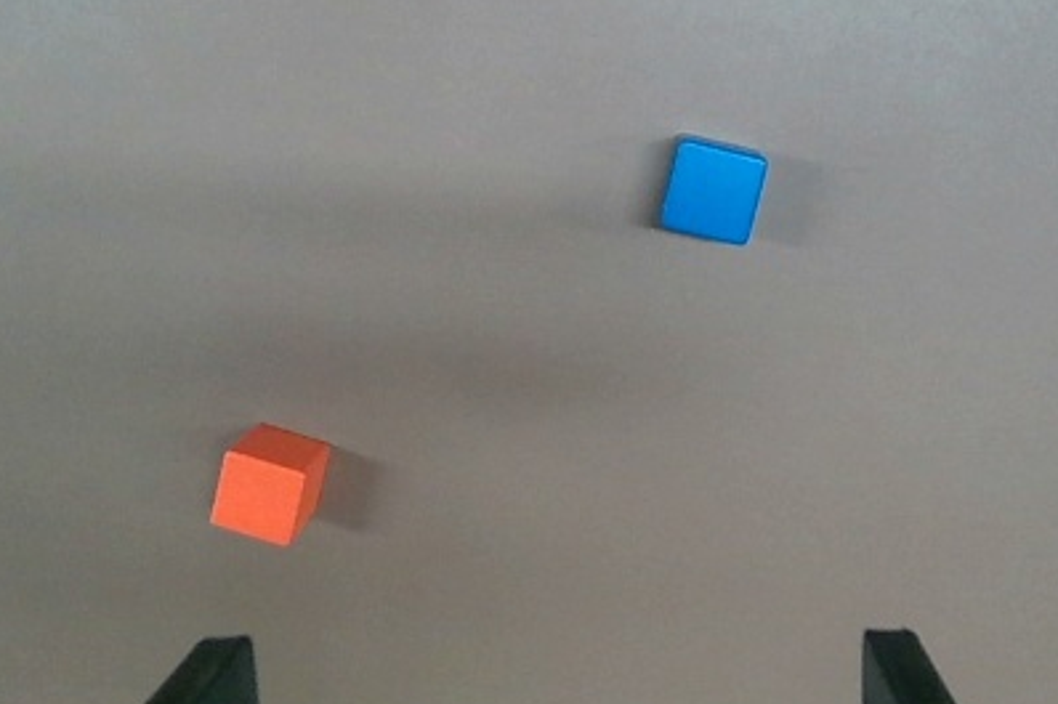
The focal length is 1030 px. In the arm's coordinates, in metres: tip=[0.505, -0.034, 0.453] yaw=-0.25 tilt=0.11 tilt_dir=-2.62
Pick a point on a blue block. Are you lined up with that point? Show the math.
Blue block: at (713, 192)
Where the gripper would land: (662, 229)
Error right in the picture ≈ 0.029 m
Error up in the picture ≈ 0.026 m
Picture right, in the arm's axes = (cos(yaw), sin(yaw)) = (cos(-0.25), sin(-0.25)) = (0.969, -0.247)
Picture up, in the arm's axes = (-sin(yaw), cos(yaw)) = (0.247, 0.969)
Move = error right × picture right + error up × picture up = 0.029 × (0.969, -0.247) + 0.026 × (0.247, 0.969) = (0.035, 0.018) m
New position = tip + move = (0.505, -0.034) + (0.035, 0.018) = (0.540, -0.016) m
Distance to move = √(0.035² + 0.018²) = 0.039 m
Lined up (within 0.02 m)? 0.039 ≥ 0.02, so no
